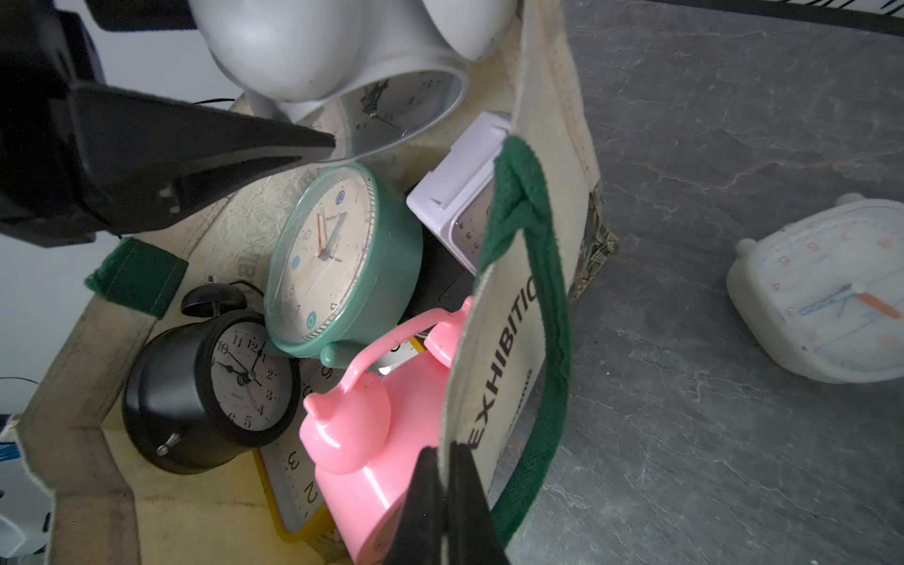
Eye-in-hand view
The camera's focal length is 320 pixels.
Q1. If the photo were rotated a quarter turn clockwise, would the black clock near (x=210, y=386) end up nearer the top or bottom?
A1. top

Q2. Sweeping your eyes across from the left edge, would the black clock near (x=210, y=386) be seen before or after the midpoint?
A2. before

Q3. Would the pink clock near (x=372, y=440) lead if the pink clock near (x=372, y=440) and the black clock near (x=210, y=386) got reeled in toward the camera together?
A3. yes

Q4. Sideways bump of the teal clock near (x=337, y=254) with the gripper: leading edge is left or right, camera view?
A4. left

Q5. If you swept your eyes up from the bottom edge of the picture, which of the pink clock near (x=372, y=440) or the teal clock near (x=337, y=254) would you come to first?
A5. the pink clock

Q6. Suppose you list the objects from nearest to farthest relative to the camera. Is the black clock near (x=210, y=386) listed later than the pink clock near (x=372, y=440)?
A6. yes

